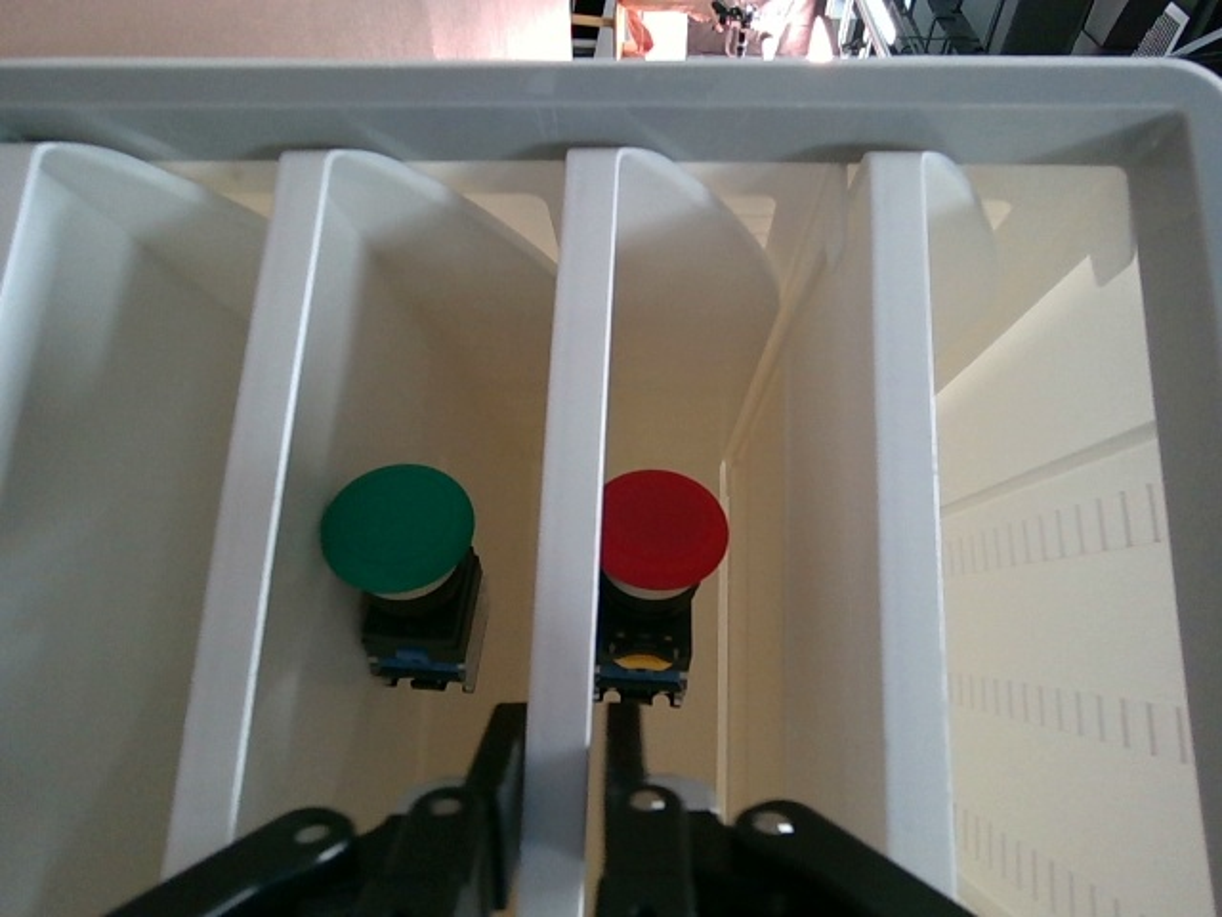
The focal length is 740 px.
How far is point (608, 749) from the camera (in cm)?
14.0
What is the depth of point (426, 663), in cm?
21.4
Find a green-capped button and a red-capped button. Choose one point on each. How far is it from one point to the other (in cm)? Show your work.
Green-capped button: pixel (401, 524), depth: about 18.6 cm
Red-capped button: pixel (663, 524), depth: about 19.0 cm
Difference in the image plane: about 6.6 cm
Depth difference = 19.0 - 18.6 = 0.4 cm
Distance = sqrt(difference in the image plane^2 + depth difference^2) = sqrt(6.6^2 + 0.4^2) = 6.6 cm
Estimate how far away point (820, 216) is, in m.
0.19
